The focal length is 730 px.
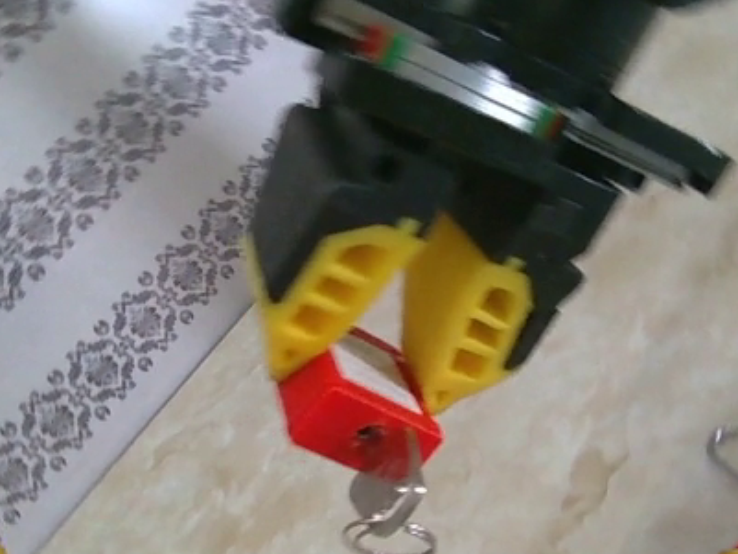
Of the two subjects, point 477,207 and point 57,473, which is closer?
point 477,207

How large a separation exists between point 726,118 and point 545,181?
0.45m

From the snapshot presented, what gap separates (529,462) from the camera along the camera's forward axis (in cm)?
42.0

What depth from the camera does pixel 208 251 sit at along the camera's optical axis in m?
0.71

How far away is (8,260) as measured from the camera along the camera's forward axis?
1.978 ft

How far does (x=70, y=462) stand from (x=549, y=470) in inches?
18.02

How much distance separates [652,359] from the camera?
0.42 meters

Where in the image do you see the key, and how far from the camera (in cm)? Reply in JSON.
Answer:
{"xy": [392, 507], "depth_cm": 17.2}

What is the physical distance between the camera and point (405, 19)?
135 mm

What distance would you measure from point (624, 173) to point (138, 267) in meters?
0.57

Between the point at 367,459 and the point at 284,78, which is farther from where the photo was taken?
the point at 284,78

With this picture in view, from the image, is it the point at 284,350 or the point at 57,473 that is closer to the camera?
the point at 284,350

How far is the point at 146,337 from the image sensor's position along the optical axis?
68.2 centimetres

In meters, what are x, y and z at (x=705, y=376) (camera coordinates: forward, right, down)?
(0.396, 0.184, 0.054)

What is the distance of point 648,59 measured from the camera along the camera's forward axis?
0.64 m

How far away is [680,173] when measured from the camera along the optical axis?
0.16 meters

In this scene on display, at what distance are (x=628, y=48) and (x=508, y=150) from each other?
34mm

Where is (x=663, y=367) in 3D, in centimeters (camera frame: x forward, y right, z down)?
(41.4, 16.8, 5.2)
